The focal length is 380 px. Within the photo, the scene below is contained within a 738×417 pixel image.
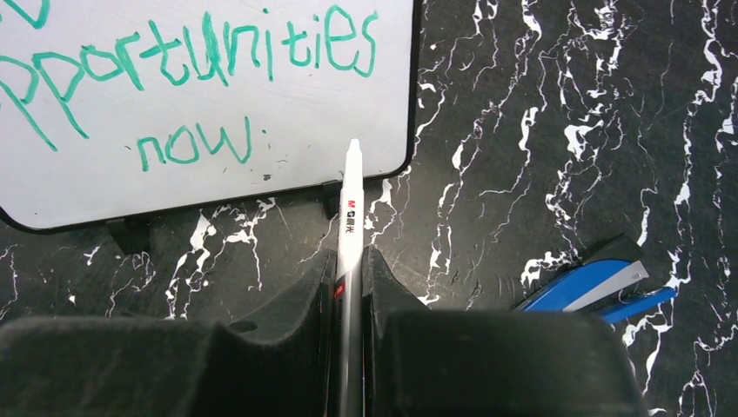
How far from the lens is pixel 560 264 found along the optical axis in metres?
0.345

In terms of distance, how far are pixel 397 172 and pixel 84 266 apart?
25.9 cm

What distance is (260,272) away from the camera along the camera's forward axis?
1.015 feet

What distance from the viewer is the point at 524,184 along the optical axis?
361 mm

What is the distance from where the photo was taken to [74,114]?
0.225 m

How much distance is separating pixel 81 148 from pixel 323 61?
0.165 m

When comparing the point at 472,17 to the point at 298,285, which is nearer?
the point at 298,285

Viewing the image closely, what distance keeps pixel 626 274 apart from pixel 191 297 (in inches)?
14.39

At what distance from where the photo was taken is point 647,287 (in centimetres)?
35.0

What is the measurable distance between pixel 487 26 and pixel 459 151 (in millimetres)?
152

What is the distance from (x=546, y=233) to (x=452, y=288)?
108 millimetres

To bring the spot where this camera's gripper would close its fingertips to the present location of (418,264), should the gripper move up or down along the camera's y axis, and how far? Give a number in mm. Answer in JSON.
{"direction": "down", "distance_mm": 28}

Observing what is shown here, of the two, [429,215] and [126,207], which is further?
[429,215]

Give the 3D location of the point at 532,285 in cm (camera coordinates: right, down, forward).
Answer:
(14.6, 6.5, 33.7)

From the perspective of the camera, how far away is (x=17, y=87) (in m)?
0.210

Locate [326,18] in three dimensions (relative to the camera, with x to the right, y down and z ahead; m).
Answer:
(-0.025, -0.116, 0.224)

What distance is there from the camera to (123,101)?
0.746ft

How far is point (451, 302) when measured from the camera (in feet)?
1.063

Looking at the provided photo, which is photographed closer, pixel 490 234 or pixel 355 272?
pixel 355 272

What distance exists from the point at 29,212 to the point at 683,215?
22.23 inches

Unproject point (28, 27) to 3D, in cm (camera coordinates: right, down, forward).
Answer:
(-17.6, -9.6, 19.4)

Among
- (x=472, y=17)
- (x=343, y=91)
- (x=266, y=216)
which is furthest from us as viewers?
(x=472, y=17)

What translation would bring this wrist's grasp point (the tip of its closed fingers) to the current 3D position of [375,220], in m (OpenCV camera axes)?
(0.013, -0.011, 0.183)

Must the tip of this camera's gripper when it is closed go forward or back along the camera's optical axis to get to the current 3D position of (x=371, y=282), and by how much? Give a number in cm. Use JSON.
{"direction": "back", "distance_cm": 4.5}

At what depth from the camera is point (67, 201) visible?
0.261 meters

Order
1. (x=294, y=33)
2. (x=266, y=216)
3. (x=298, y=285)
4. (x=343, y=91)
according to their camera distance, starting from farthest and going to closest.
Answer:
1. (x=266, y=216)
2. (x=343, y=91)
3. (x=294, y=33)
4. (x=298, y=285)

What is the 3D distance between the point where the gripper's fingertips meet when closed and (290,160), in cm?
15.5
